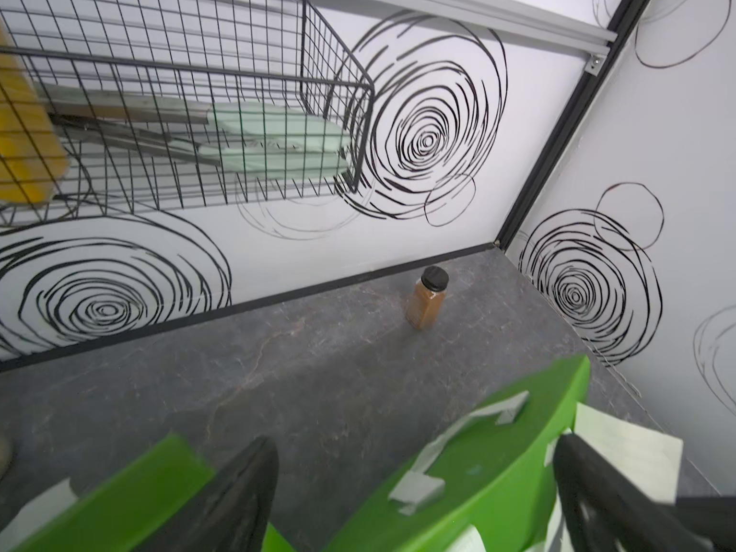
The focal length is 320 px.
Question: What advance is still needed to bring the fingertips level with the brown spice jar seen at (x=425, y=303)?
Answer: 379 millimetres

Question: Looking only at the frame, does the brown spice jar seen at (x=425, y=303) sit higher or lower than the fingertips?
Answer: higher

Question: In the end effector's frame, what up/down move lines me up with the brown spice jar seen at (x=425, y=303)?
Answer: 196 millimetres down

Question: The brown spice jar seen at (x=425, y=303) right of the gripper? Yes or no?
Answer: yes

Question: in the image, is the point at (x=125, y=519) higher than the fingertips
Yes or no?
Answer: no

